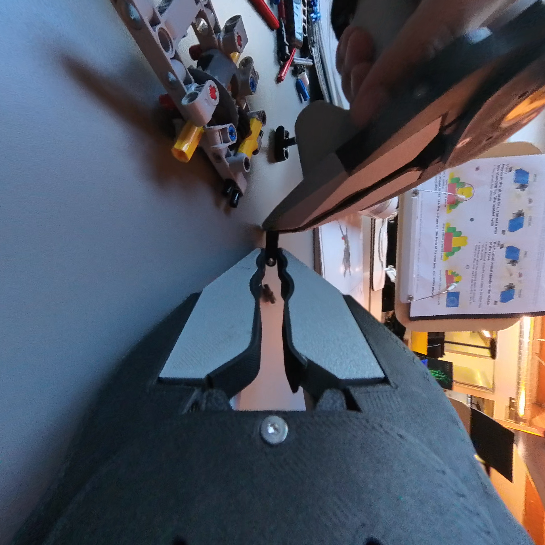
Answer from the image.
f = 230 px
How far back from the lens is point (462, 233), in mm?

That's 418 mm.

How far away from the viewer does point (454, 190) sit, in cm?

40.7 cm or so.

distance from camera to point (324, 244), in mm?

Approximately 239 mm.

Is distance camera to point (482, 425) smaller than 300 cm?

yes

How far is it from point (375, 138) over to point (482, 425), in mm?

About 2001 mm apart.

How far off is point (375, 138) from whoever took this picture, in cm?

Depth: 9.7 cm.

